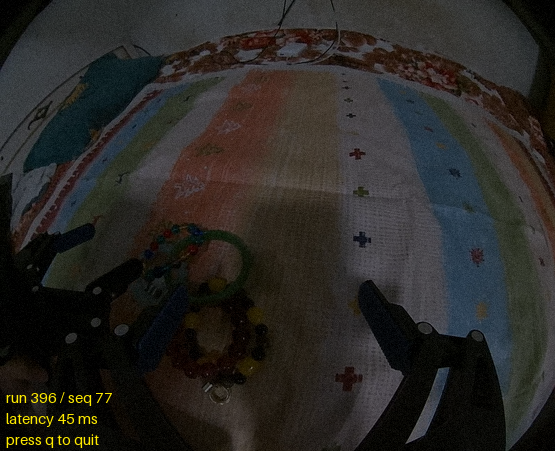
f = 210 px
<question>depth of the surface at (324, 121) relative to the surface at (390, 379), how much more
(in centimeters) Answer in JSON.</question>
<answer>{"value_cm": 17.3}</answer>
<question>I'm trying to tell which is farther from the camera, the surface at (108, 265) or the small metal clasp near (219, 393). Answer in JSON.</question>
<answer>{"value": "surface at (108, 265)"}</answer>
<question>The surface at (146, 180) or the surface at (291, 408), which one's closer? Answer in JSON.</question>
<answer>{"value": "surface at (291, 408)"}</answer>
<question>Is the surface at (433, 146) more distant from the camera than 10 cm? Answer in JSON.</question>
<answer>{"value": true}</answer>
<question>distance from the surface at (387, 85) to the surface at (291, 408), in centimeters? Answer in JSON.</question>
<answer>{"value_cm": 57.8}</answer>
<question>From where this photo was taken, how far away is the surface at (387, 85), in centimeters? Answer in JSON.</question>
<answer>{"value_cm": 36.4}</answer>
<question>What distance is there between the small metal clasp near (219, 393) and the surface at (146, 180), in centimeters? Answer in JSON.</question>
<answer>{"value_cm": 26.6}</answer>
